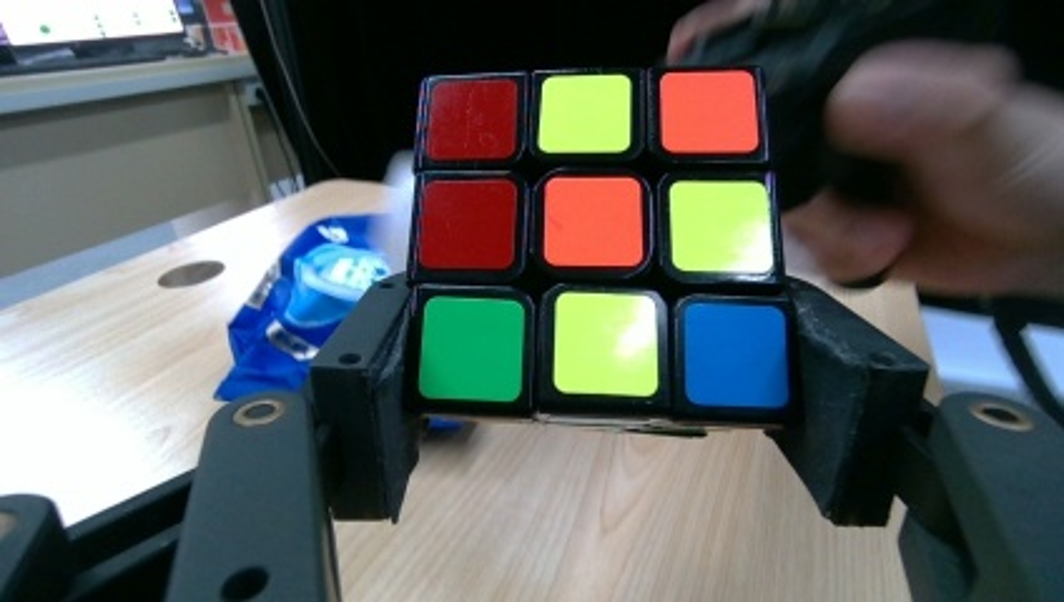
### The camera defines the axes x right, y down, z forward. What's the position of the blue wipes packet relative to it in inches?
(-4.7, 0.1, 11.3)

